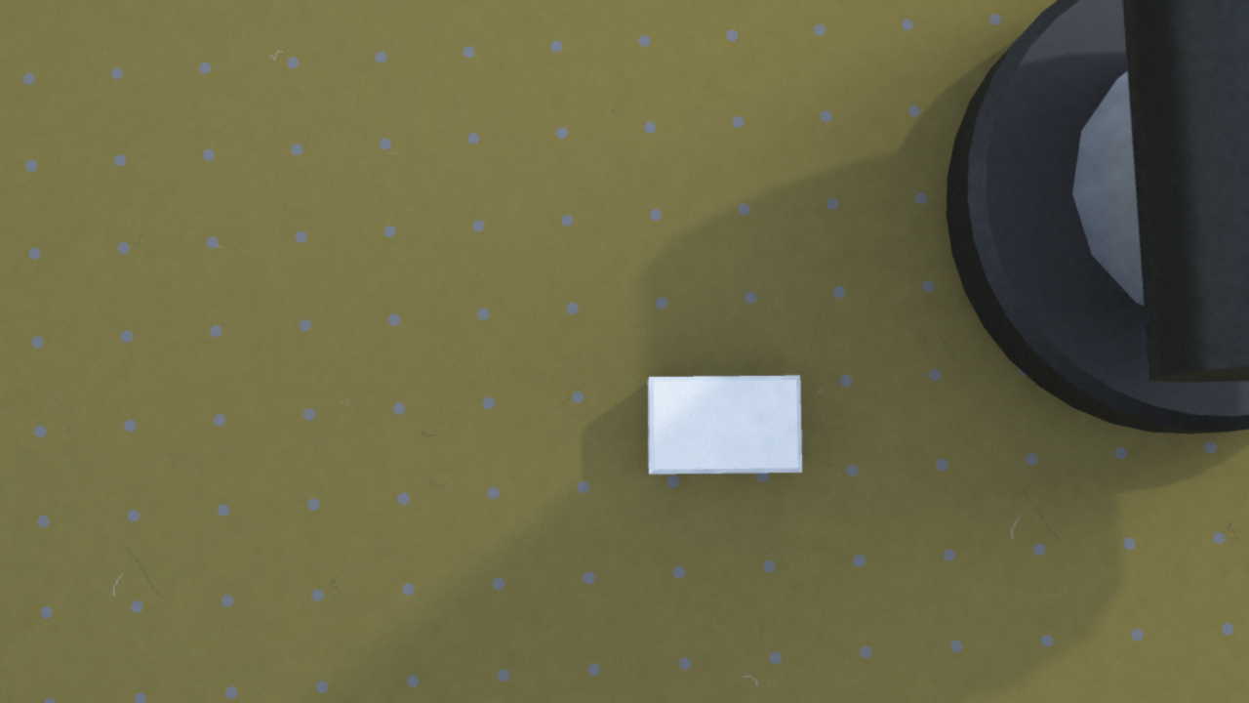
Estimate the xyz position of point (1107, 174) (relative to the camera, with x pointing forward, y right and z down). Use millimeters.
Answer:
(370, 121, -44)

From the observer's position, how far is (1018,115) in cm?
40.1

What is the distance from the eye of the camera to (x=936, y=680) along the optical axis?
1.391 ft

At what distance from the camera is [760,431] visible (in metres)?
0.403

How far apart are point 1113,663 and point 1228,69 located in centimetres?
20.1

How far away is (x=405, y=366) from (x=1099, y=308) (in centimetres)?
19.4

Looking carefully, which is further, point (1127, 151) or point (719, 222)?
point (719, 222)

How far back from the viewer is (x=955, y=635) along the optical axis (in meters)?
0.425

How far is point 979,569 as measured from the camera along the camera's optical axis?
0.426 m

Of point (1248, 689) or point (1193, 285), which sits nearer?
point (1193, 285)

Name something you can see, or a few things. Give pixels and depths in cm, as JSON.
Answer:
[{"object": "block", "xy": [724, 425], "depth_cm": 40.3}]

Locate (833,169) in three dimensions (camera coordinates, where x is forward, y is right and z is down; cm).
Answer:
(43.5, 6.1, -5.3)

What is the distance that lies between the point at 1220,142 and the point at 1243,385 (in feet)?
0.423

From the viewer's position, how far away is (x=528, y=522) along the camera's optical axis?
1.403ft

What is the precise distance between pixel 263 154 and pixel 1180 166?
0.258 meters

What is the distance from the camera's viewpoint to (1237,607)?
0.426m

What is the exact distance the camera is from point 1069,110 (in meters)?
0.401

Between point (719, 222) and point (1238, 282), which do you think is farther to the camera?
point (719, 222)
